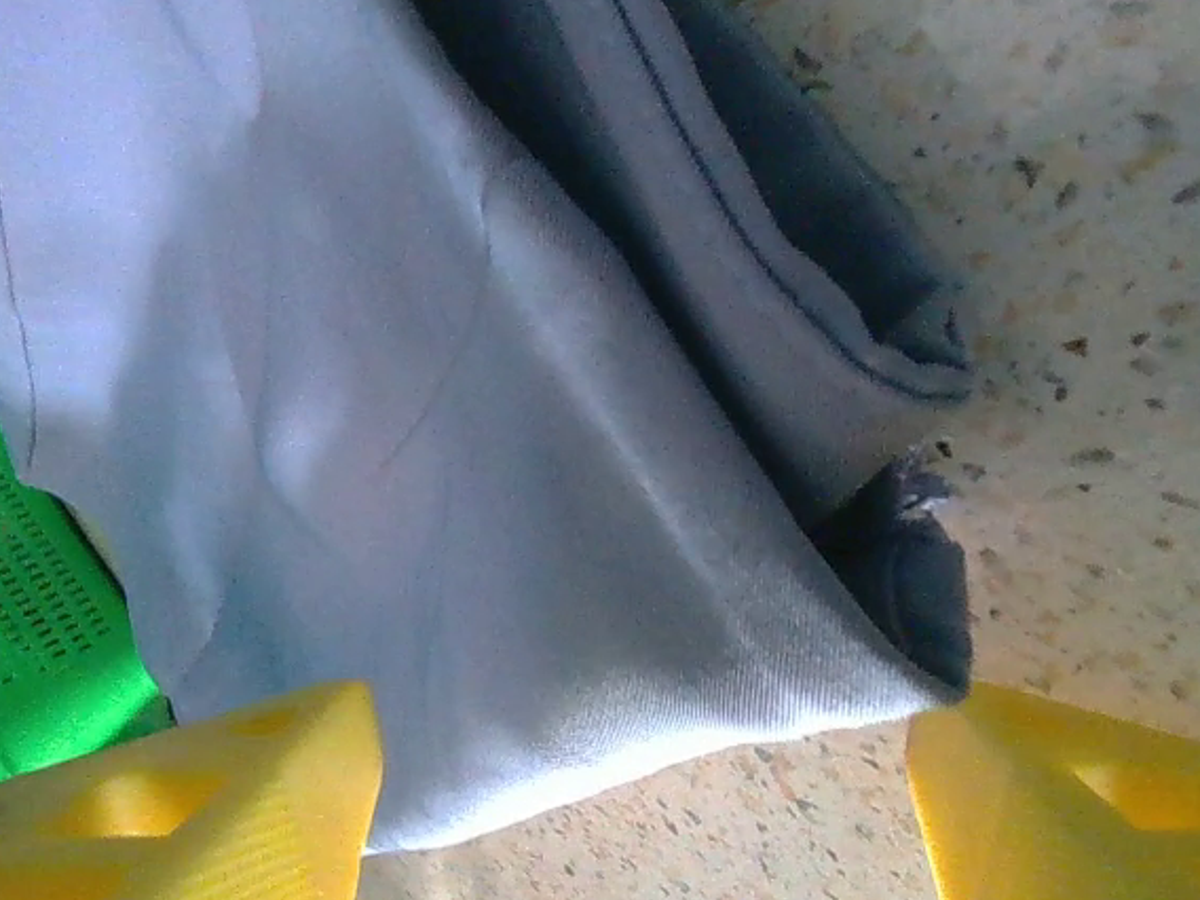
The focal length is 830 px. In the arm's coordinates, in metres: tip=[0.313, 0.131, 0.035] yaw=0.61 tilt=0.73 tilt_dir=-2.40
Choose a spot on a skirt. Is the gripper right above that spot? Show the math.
Skirt: at (482, 432)
Going straight down, the gripper lands at: (647, 719)
Offset right in the picture: about -0.035 m
Offset up in the picture: about 0.020 m
Picture right, in the arm's axes = (cos(yaw), sin(yaw)) = (cos(0.61), sin(0.61)) = (0.820, 0.573)
Picture up, in the arm's axes = (-sin(yaw), cos(yaw)) = (-0.573, 0.820)
Move = offset right * picture right + offset up * picture up = -0.035 * (0.820, 0.573) + 0.020 * (-0.573, 0.820) = (-0.040, -0.004) m
Target = tip + move = (0.313, 0.131) + (-0.040, -0.004) = (0.273, 0.127) m
Distance to move = sqrt((-0.040)^2 + (-0.004)^2) = 0.040 m
Lined up (within 0.02 m)? 0.040 >= 0.02, so no
